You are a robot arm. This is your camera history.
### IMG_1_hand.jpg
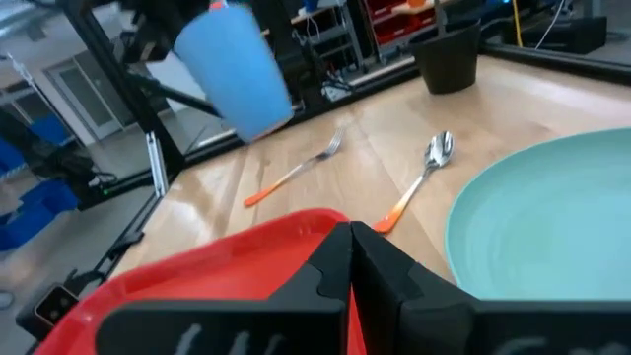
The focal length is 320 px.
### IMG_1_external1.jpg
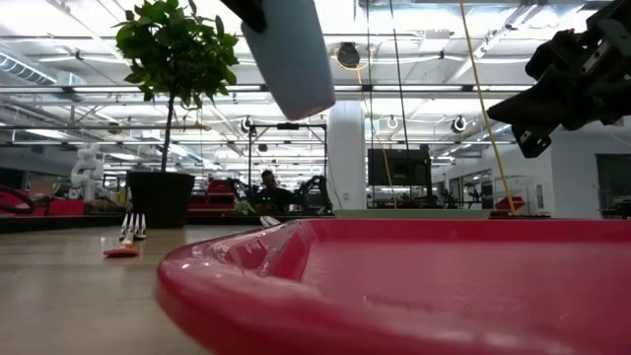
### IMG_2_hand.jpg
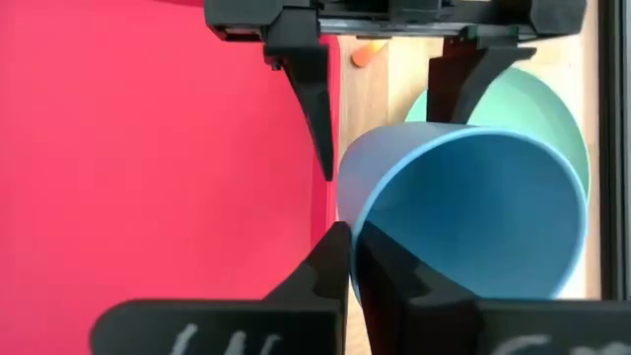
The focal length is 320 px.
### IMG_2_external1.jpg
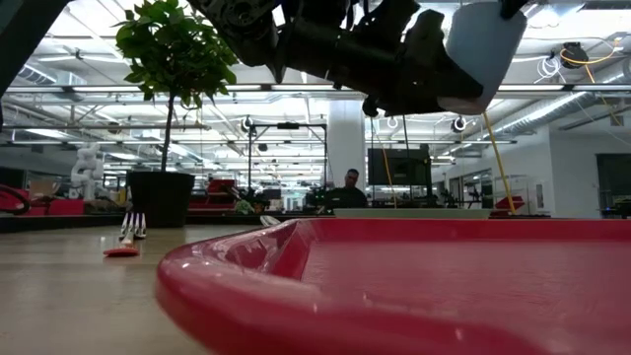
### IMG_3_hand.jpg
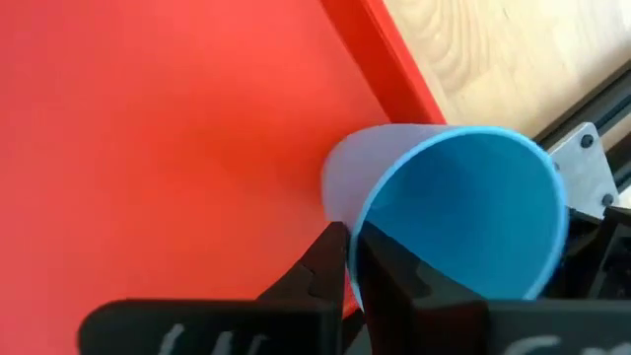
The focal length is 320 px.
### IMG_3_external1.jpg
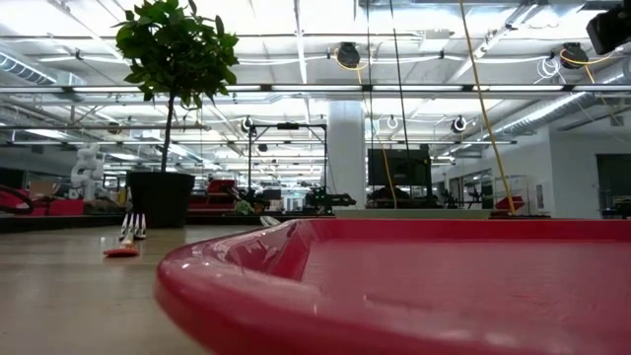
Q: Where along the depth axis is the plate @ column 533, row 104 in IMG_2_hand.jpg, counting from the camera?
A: Approximately 366 mm.
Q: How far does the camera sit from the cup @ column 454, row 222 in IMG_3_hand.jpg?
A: Approximately 149 mm.
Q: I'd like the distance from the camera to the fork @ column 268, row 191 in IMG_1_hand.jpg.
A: Approximately 482 mm.
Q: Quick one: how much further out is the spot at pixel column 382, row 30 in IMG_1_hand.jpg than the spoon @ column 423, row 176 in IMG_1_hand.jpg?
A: Approximately 3315 mm.
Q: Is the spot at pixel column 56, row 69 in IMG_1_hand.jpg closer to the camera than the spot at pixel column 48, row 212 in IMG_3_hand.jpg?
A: No.
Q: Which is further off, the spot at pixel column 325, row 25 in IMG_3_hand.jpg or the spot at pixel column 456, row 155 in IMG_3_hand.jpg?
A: The spot at pixel column 325, row 25 in IMG_3_hand.jpg.
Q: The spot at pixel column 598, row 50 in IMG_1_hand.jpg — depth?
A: Approximately 2252 mm.
